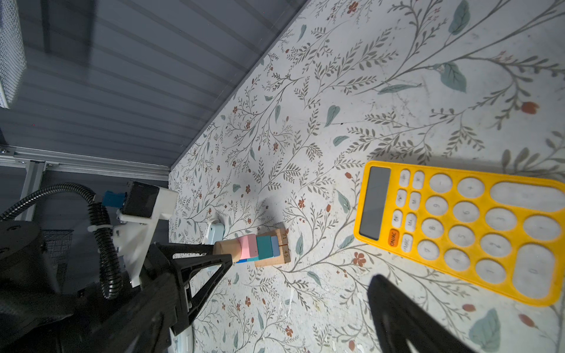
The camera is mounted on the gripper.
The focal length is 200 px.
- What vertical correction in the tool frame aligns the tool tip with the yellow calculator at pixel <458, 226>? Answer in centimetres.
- It's 2.6 centimetres down.
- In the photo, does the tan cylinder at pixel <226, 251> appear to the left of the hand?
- Yes
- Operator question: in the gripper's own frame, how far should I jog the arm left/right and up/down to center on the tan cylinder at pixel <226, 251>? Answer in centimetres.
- In gripper coordinates, pointing the fingers straight at the tan cylinder at pixel <226, 251> calls for a shift of 6.1 centimetres left and 12.5 centimetres down.
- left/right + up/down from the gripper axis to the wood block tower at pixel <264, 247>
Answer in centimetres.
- Move the gripper 0.9 centimetres left and 13.7 centimetres down.
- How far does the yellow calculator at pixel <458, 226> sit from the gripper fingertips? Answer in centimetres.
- About 17.6 centimetres.
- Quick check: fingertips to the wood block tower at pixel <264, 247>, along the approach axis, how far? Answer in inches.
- About 6.1 inches along the axis.
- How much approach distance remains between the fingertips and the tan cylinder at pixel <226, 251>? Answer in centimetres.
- 13.6 centimetres.
